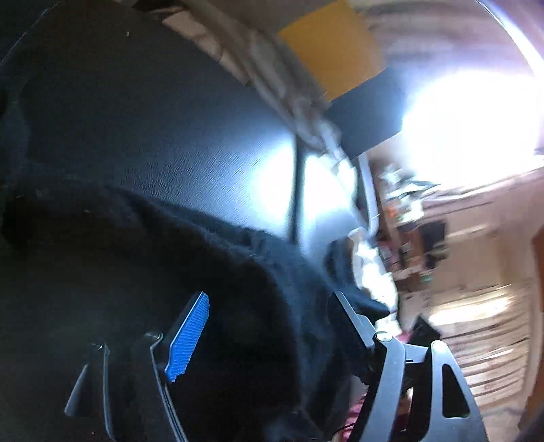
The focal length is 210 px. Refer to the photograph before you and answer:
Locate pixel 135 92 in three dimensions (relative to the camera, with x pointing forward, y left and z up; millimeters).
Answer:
(131, 121, 134)

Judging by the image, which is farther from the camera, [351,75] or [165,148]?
[351,75]

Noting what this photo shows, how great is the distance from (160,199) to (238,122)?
0.508ft

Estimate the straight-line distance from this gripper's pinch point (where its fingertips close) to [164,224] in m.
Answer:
0.084

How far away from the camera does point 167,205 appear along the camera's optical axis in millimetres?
149

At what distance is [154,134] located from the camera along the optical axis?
147 mm

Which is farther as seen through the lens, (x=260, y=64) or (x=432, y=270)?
(x=432, y=270)

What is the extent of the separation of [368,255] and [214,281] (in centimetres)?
46.6

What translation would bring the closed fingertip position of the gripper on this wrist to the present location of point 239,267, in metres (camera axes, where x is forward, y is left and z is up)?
(0.028, 0.021, 0.012)

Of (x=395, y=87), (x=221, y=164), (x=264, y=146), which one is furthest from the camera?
(x=395, y=87)

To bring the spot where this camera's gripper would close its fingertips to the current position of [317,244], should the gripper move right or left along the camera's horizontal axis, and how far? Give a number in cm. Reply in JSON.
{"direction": "right", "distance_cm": 8.1}

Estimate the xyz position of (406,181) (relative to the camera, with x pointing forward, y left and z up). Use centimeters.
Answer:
(139.4, -114.2, 45.4)

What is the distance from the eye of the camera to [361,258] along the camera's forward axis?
1.558 ft

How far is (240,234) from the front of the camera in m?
0.204

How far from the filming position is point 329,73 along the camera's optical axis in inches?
23.81

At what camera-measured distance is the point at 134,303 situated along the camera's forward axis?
11.6 centimetres

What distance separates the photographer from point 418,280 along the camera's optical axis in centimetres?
246.4

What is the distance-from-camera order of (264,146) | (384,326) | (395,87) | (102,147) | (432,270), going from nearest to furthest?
(102,147) → (264,146) → (384,326) → (395,87) → (432,270)

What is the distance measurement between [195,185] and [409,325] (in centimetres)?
328.1

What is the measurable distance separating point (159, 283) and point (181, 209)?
0.200 ft

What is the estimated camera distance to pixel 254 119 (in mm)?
264

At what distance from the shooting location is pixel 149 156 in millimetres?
143

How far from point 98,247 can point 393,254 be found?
1957mm

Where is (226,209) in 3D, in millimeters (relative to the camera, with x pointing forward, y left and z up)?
(199, 39, 27)

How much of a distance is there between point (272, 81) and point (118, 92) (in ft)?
1.655

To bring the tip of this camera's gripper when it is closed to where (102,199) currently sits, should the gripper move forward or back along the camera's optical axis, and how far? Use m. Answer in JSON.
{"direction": "back", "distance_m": 0.024}
